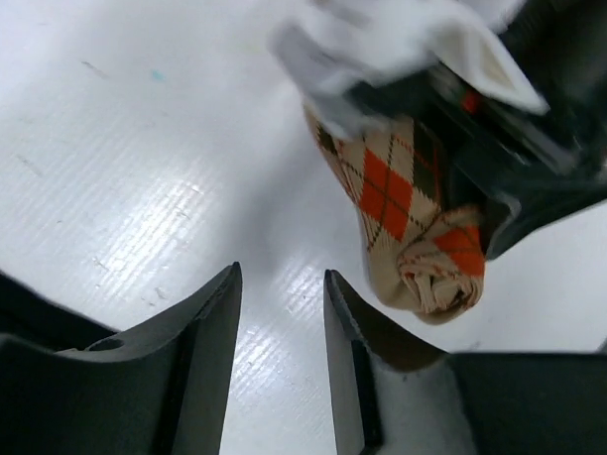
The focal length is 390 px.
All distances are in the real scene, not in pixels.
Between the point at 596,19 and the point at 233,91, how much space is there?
17.1 cm

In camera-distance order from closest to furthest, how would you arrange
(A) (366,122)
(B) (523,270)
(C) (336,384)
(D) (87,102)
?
(C) (336,384) → (A) (366,122) → (D) (87,102) → (B) (523,270)

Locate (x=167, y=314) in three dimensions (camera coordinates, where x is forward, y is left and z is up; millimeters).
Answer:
(95, 34, -21)

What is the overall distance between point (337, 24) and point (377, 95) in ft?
0.073

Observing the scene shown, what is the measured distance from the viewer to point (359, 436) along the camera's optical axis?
0.212ft

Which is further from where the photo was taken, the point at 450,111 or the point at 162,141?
the point at 162,141

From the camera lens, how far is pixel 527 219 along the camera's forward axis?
19.0 cm

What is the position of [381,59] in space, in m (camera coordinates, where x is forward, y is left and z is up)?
(0.104, -0.021, 0.045)

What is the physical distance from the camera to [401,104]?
119 mm

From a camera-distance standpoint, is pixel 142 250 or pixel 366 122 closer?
pixel 366 122

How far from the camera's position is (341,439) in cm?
8.8

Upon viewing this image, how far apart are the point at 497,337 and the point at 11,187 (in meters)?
0.321

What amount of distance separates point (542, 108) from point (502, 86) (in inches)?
0.55

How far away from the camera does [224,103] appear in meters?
0.228

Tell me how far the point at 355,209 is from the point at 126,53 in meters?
0.162

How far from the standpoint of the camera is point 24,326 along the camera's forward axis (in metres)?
0.218

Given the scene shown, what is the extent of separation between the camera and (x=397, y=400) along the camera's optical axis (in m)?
0.049

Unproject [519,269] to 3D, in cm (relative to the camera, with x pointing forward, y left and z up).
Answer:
(26.8, -14.9, -2.9)

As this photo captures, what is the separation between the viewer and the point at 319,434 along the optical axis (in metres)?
0.258

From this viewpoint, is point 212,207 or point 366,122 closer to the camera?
point 366,122

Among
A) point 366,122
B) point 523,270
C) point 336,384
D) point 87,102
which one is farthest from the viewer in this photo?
point 523,270

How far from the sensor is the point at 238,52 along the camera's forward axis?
22.6 cm

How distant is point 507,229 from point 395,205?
0.068 meters
